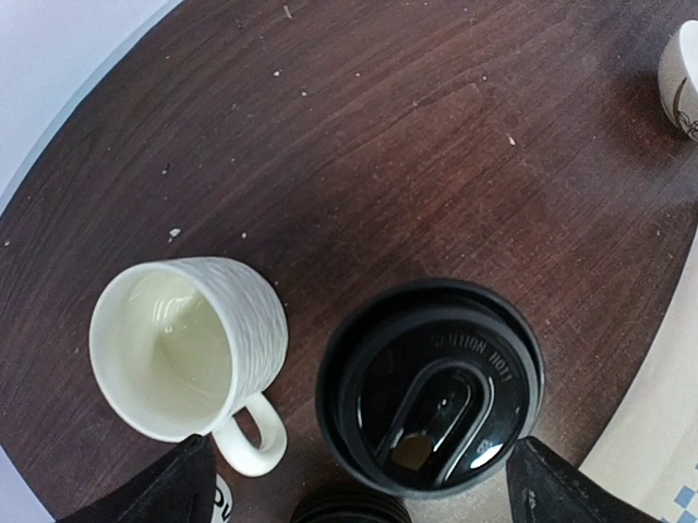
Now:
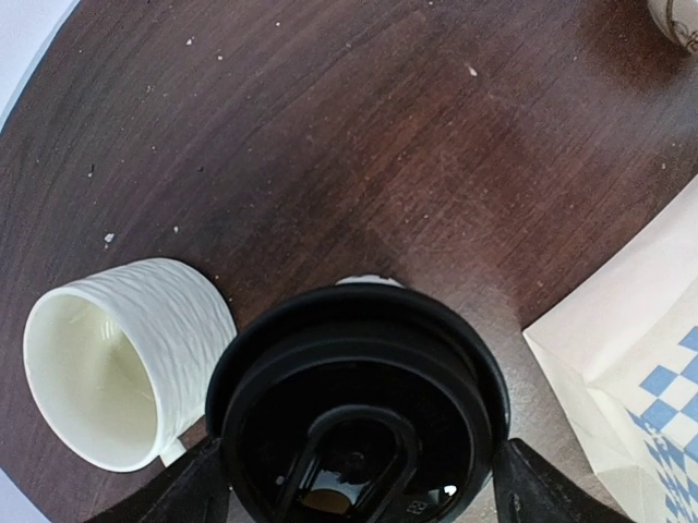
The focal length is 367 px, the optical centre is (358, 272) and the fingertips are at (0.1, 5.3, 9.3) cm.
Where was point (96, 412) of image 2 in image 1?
[144, 386]
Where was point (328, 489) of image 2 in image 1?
[415, 438]
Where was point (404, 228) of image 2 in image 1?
[443, 263]
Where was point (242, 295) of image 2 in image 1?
[297, 302]
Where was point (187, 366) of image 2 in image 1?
[257, 350]
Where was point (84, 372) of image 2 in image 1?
[134, 348]
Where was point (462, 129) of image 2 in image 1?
[499, 187]
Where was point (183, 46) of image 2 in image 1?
[271, 76]
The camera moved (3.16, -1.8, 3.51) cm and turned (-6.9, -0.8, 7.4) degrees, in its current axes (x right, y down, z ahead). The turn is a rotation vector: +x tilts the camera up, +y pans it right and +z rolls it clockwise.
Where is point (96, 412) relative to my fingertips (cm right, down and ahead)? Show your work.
Same point in image 1: (144, 386)
Lens distortion: too large to triangulate
Depth by eye ≈ 15.8 cm
Right of the camera ≈ -14.6 cm
Down from the camera ≈ 7.8 cm
From the fingertips = (right, down, depth) - fingertips = (-14.6, 7.8, 15.8) - (0.1, 5.3, 9.3) = (-14.7, 2.5, 6.5) cm
Between the fingers? no
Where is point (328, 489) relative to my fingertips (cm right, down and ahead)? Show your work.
Same point in image 1: (415, 438)
Lens distortion: too large to triangulate
Depth by eye ≈ 9.1 cm
Right of the camera ≈ -0.8 cm
Down from the camera ≈ 6.2 cm
From the fingertips = (right, down, depth) - fingertips = (-0.8, 6.2, 9.1) - (0.1, 5.3, 9.3) = (-0.9, 0.9, -0.2) cm
Between the fingers? yes
